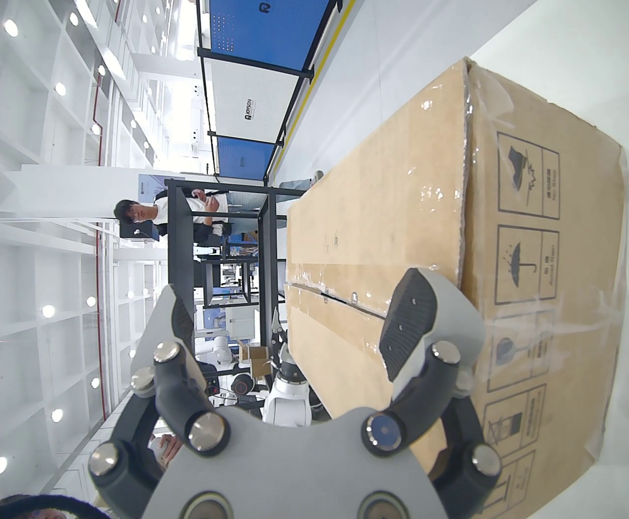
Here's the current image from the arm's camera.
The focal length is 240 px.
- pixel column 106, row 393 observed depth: 430 cm
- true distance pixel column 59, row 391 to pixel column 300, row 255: 513 cm
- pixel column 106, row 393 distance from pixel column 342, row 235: 608 cm
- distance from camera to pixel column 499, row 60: 21 cm
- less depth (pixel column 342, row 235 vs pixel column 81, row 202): pixel column 342, row 235
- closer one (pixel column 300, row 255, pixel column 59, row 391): pixel column 300, row 255
